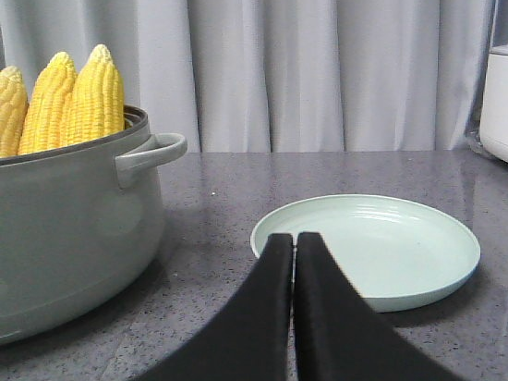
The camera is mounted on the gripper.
### To place a caption next to the corn inside the gap between the corn and the gripper, should it sit to the right or left of the corn?
(1) right
(2) left
1

### Would nudging the corn a little to the right in the camera's view make the gap between the corn and the gripper larger or smaller?
(1) smaller
(2) larger
1

### If you covered the half of the photo that doesn't show the pot @ [83, 219], which half would stay visible, right or left?
(1) right
(2) left
2

